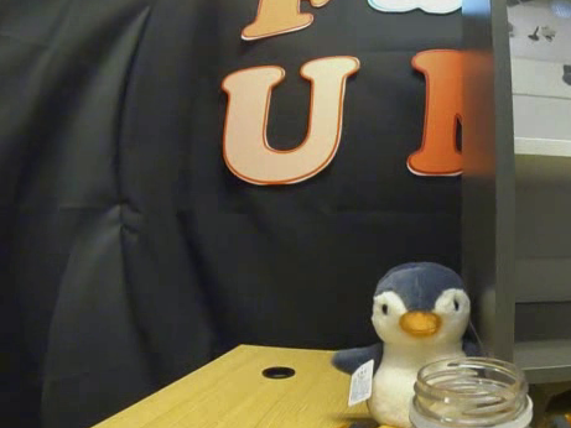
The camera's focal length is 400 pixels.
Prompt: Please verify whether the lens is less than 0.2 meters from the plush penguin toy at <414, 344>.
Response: No

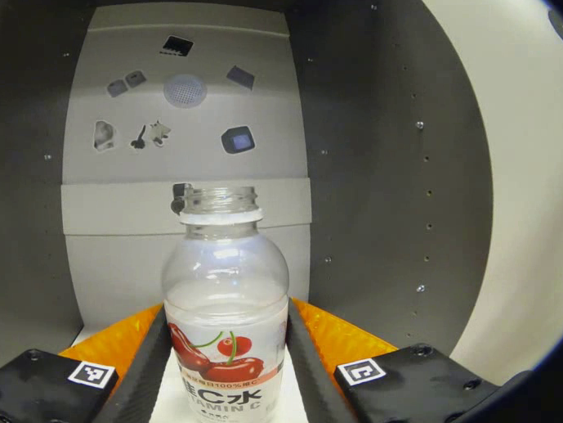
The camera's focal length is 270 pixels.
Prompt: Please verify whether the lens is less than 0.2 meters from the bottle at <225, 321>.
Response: Yes

